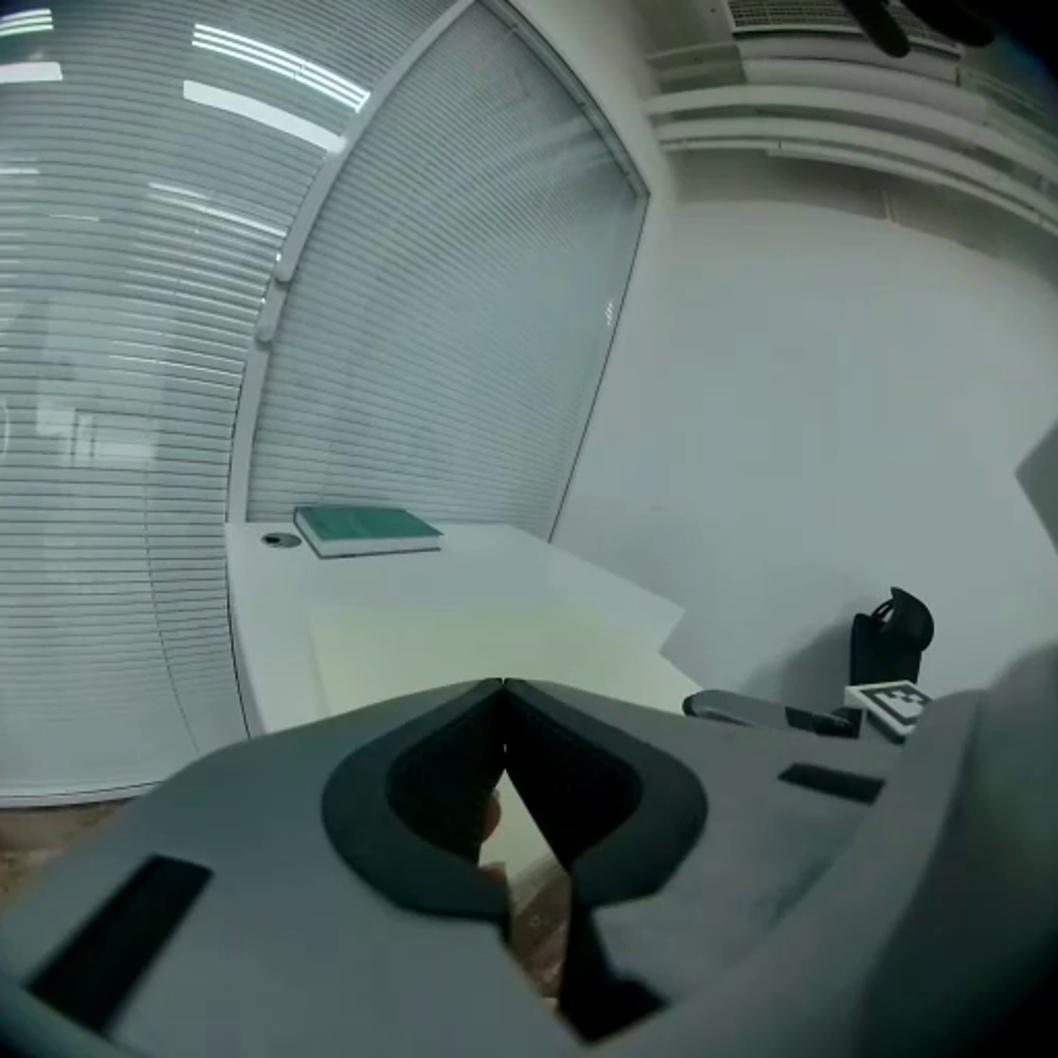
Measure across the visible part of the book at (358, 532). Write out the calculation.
Physical size ≈ 26.8 cm
Edges: (300, 532), (439, 532)
Apparent size = 439 - 300 = 139 px
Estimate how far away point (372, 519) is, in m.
0.61
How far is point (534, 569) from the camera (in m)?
0.69
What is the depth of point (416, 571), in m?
0.52
